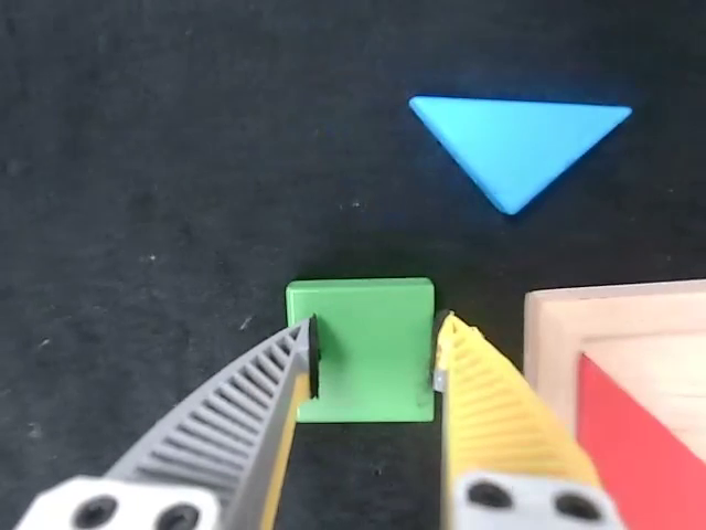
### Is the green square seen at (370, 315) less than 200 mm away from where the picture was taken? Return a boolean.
true

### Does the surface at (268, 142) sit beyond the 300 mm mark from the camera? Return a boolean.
false

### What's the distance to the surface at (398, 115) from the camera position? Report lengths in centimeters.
approximately 11.4 cm

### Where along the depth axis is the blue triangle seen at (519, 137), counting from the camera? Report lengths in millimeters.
approximately 107 mm

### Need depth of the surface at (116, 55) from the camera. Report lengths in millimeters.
approximately 112 mm

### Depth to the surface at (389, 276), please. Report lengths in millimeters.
approximately 122 mm

